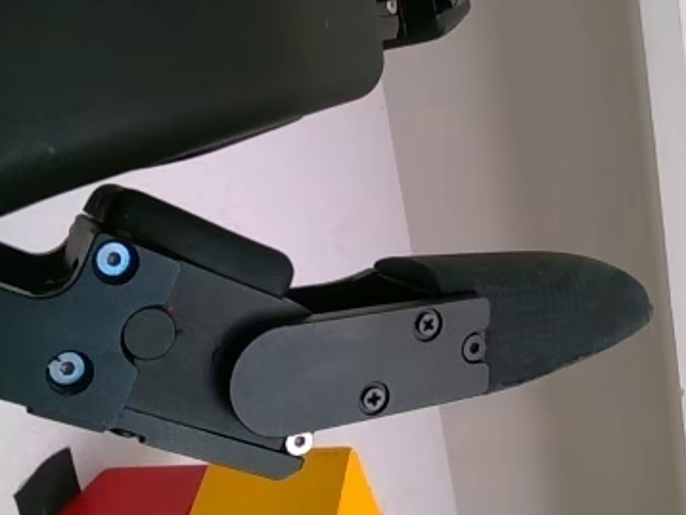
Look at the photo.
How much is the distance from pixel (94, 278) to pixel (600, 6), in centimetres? I get 49.0 cm.
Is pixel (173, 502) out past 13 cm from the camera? Yes
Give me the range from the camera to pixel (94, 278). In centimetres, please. The camera is 7.3 cm from pixel (94, 278).
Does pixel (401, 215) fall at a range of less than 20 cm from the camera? No
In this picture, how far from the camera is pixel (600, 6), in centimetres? Somewhere near 49.2 cm.
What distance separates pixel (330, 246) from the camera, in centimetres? About 43.0 cm.
